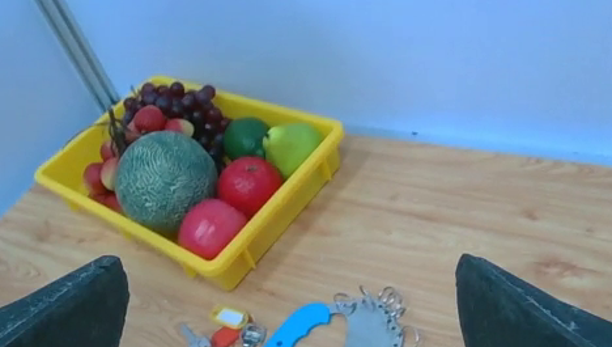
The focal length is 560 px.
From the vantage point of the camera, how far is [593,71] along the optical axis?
577 mm

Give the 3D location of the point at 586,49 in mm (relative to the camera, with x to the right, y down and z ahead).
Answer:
(277, -122, 565)

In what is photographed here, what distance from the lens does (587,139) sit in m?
0.63

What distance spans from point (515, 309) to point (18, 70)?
92.2cm

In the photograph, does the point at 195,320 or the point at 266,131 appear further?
the point at 266,131

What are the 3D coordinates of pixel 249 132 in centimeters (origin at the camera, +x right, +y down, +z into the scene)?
(-7.3, -5.1, 71.7)

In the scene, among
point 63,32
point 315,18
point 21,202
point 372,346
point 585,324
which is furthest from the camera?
point 63,32

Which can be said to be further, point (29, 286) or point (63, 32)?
point (63, 32)

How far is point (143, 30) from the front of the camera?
2.789ft

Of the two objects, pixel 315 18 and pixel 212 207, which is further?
pixel 315 18

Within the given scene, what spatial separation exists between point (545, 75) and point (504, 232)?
0.17m

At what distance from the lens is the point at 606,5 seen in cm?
53.0

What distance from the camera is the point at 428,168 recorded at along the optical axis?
26.70 inches

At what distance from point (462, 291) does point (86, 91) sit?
3.137 ft

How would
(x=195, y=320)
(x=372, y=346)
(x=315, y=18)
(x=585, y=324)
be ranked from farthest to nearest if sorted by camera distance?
1. (x=315, y=18)
2. (x=195, y=320)
3. (x=372, y=346)
4. (x=585, y=324)

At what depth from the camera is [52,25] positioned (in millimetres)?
902

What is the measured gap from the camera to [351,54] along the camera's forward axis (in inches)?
27.61

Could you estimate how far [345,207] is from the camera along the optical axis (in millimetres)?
662

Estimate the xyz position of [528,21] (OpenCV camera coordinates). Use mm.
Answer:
(223, -151, 573)

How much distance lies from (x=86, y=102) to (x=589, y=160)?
2.594ft

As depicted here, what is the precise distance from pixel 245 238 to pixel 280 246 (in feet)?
0.24

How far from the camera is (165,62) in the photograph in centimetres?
87.8

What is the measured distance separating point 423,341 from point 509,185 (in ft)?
0.71
